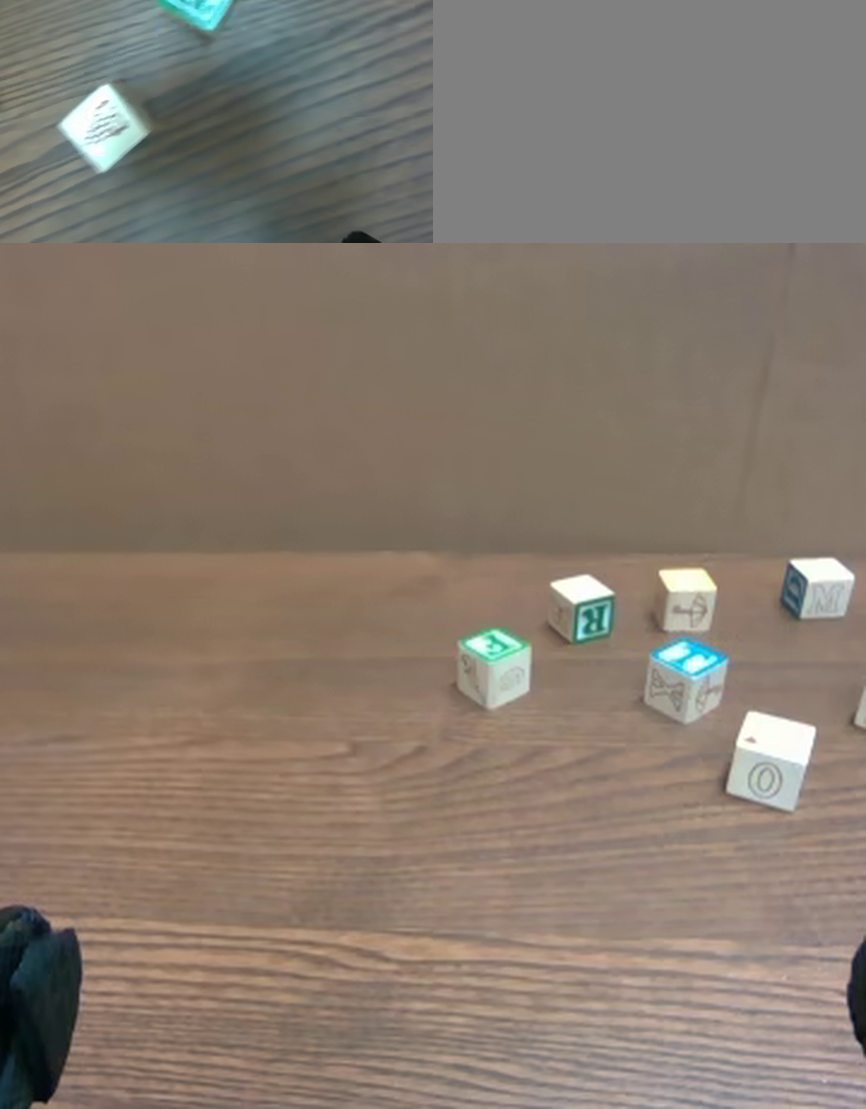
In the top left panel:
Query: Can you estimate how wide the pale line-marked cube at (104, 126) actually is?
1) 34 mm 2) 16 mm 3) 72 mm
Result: 1
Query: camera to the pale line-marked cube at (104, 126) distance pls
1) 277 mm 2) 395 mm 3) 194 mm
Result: 3
